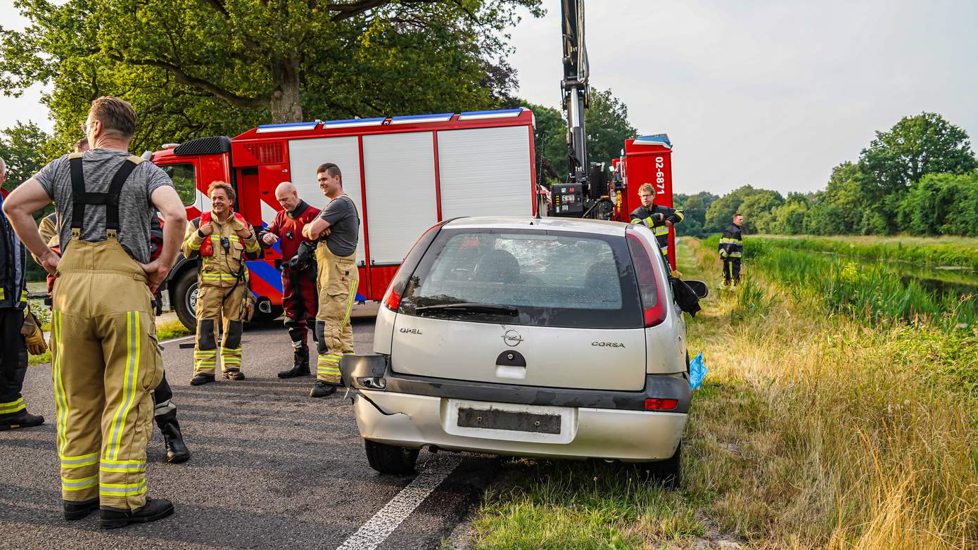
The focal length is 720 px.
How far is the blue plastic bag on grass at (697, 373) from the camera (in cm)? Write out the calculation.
Edges: (697, 353), (698, 388)
True span ≈ 22.7 cm
Span in the image = √((698 - 697)² + (388 - 353)²) = 35 px
Depth = focal length · true span / span in the image = 720 · 22.7 / 35 = 467.0 cm
